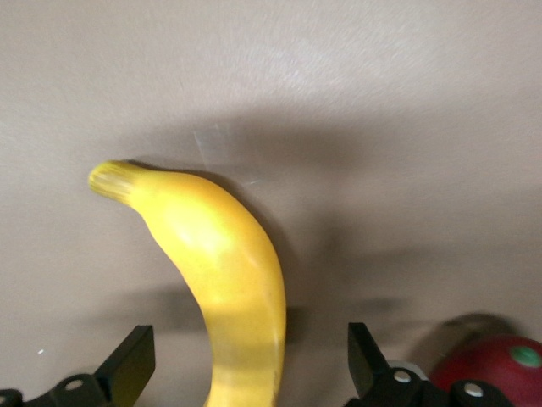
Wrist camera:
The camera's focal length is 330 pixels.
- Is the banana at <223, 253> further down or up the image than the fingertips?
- up
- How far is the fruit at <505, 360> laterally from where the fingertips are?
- right by 10.6 cm
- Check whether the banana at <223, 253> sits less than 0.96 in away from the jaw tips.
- no
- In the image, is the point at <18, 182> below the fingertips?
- no
